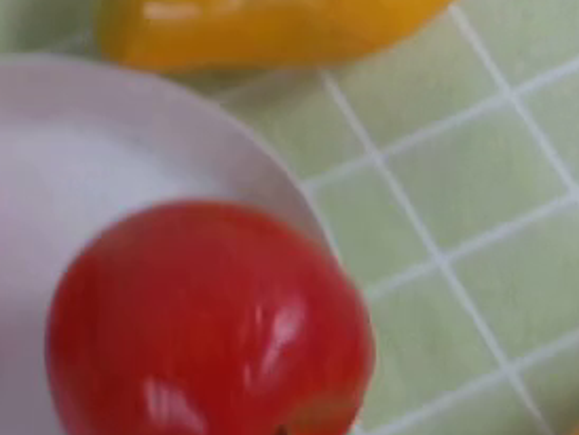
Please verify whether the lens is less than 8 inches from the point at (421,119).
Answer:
No
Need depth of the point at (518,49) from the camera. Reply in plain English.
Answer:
Maybe 15.7 inches.
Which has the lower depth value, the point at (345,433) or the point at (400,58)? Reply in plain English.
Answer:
The nearer one is the point at (345,433).
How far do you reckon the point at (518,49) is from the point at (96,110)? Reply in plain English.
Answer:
~5.2 inches
